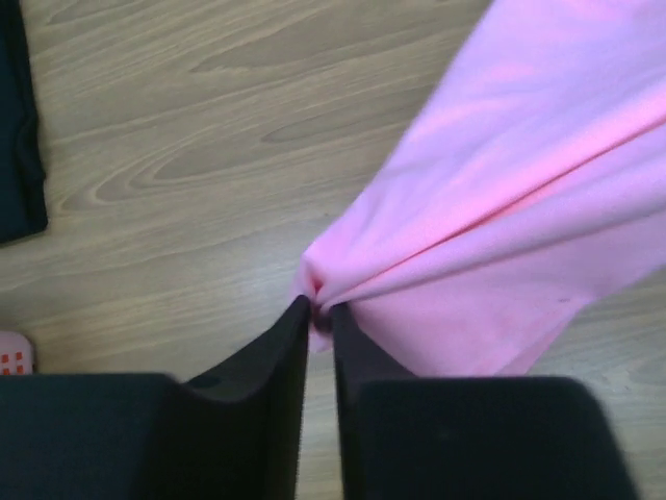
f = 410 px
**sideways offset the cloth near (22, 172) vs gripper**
left by 0.252 metres

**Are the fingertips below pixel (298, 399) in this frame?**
no

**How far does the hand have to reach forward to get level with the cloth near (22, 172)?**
0.182 metres

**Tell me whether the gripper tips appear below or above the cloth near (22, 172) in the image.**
below

